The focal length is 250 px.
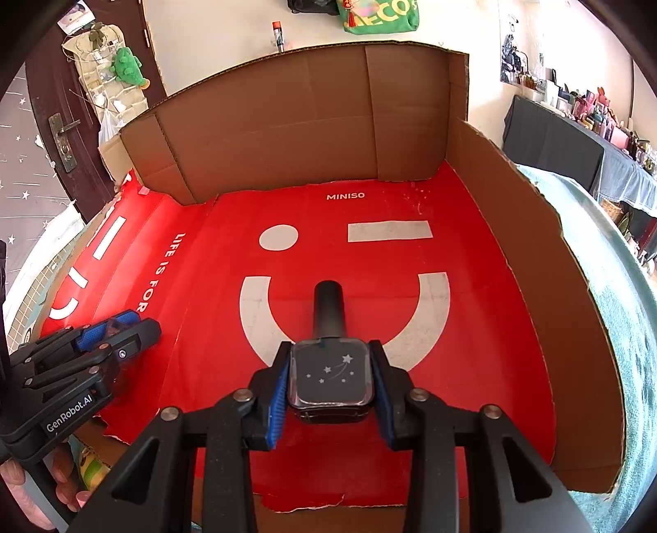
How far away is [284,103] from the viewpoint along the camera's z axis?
173 millimetres

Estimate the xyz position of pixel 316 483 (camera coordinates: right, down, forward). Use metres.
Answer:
(-0.006, 0.090, 0.088)

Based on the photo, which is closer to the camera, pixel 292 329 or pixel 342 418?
pixel 342 418

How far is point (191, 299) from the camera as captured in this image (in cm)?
16.7

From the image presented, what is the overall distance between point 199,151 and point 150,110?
0.08m

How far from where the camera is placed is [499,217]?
0.12m

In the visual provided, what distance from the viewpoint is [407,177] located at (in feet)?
0.72

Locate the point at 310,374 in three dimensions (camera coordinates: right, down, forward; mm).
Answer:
(-8, 36, 96)

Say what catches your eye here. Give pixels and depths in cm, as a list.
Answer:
- cut-open cardboard box (286, 123): 18.9 cm
- square dark bottle (331, 374): 9.5 cm

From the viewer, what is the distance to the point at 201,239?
211 mm

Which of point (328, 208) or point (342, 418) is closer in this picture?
point (342, 418)

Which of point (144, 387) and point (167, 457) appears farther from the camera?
point (144, 387)

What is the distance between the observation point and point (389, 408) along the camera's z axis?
7.3 cm

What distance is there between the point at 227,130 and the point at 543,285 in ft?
0.88

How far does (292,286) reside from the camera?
6.48 inches

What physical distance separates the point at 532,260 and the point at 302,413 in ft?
0.41

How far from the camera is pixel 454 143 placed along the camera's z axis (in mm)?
170

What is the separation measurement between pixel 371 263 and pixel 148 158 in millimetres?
275
